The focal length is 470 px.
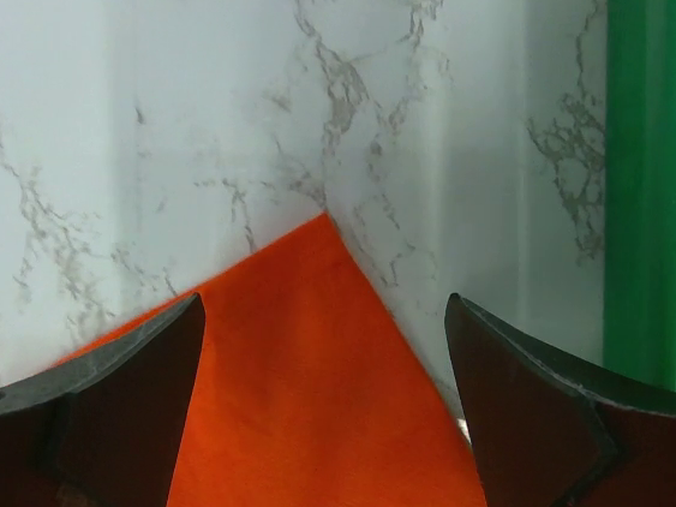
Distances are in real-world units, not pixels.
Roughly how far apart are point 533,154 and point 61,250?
6.56 inches

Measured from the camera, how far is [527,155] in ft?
0.489

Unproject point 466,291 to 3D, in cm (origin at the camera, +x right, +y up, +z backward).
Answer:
(4.2, -1.2, -15.5)

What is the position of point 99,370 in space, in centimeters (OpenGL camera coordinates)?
(-4.6, -2.2, -8.9)

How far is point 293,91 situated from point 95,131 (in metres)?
0.073

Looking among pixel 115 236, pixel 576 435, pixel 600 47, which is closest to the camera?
pixel 576 435

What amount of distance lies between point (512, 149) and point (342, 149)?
5.4cm

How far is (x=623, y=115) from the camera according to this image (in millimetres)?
129

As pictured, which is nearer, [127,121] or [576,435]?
[576,435]

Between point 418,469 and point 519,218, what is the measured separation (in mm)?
90

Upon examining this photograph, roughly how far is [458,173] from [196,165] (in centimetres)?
8.8

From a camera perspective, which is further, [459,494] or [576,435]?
[459,494]

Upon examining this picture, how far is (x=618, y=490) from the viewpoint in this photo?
0.212ft

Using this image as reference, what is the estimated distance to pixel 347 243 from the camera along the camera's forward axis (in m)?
0.157

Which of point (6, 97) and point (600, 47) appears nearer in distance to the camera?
point (600, 47)

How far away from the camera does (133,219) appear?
0.539 feet

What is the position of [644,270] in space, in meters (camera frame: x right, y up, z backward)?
(0.073, -0.004, -0.113)

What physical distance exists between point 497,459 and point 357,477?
66 millimetres

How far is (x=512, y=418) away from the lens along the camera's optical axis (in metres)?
0.100

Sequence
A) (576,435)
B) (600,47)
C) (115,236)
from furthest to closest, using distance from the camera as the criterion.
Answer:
(115,236)
(600,47)
(576,435)

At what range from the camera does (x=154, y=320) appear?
12.3 cm

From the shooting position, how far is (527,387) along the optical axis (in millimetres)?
92

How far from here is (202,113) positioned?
159mm
